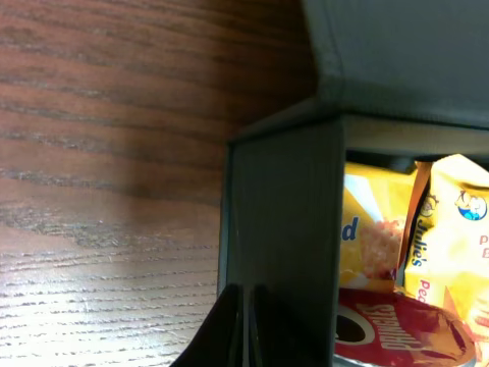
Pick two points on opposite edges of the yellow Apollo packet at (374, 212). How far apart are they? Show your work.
Real size ≈ 4.6 cm
Endpoints: (364, 289), (380, 169)
Apparent size = sqrt((380 - 364)^2 + (289 - 169)^2) = 121 px
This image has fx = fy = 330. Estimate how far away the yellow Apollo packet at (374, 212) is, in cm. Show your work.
Depth = focal length * real size / apparent size = 330 * 4.6 / 121 = 12.5 cm
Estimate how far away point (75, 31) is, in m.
0.12
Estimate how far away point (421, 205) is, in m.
0.13
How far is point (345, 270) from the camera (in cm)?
12.4
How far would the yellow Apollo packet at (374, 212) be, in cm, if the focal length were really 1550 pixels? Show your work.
Depth = focal length * real size / apparent size = 1550 * 4.6 / 121 = 58.9 cm
